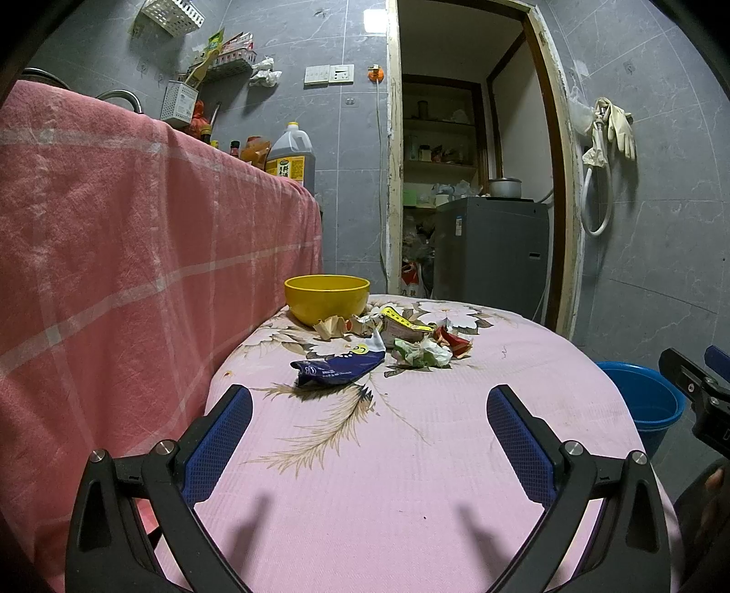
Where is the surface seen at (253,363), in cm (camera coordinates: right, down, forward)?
(-11.7, 5.8, 27.0)

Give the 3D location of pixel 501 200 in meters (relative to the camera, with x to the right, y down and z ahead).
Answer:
(0.638, -0.507, 1.149)

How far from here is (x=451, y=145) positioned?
6.206ft

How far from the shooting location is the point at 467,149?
1.88m

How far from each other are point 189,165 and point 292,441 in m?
0.24

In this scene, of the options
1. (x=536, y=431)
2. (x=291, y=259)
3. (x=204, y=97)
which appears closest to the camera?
(x=536, y=431)

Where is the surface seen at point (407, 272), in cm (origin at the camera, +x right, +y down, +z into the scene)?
(26.6, -22.8, 178.2)

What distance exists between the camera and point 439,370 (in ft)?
0.92

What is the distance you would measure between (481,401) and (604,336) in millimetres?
981

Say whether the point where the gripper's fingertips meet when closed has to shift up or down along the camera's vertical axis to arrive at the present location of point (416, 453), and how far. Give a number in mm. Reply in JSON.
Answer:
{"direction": "down", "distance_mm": 63}

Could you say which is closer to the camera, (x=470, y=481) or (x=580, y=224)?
(x=470, y=481)

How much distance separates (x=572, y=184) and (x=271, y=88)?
1167 mm

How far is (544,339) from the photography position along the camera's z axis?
342 millimetres

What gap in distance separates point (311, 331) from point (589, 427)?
0.37m

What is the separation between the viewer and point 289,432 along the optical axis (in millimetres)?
181

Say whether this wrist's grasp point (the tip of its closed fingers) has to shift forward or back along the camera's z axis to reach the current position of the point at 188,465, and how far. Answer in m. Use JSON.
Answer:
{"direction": "back", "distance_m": 0.072}

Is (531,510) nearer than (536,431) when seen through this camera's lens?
No

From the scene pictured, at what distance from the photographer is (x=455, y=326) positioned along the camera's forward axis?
1.344 ft

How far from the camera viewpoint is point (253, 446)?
162mm

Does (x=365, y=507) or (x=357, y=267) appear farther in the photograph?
(x=357, y=267)

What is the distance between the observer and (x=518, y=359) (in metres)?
0.30

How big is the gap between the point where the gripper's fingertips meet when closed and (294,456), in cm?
8.2

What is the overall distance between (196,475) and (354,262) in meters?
0.83

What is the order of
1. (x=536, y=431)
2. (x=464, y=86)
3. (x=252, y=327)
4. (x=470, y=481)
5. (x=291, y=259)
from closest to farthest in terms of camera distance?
(x=536, y=431)
(x=470, y=481)
(x=252, y=327)
(x=291, y=259)
(x=464, y=86)

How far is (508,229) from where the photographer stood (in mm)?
1178

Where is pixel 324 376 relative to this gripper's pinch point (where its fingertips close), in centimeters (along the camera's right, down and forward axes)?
(-3.5, 2.3, 9.8)

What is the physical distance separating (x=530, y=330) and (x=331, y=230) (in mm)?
656
